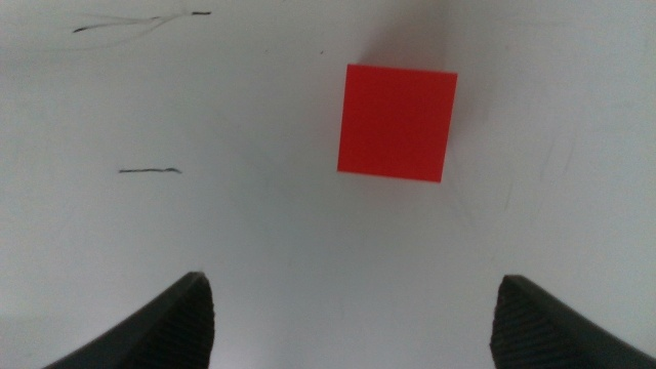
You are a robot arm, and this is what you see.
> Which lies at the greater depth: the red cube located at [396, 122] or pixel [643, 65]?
pixel [643, 65]
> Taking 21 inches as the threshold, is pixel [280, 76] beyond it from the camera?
no
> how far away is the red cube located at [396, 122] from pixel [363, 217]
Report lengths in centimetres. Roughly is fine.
approximately 8 centimetres
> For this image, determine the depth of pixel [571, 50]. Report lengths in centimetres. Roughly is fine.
approximately 24 centimetres
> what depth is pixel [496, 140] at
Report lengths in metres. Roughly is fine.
approximately 0.25 metres
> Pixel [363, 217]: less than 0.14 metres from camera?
no
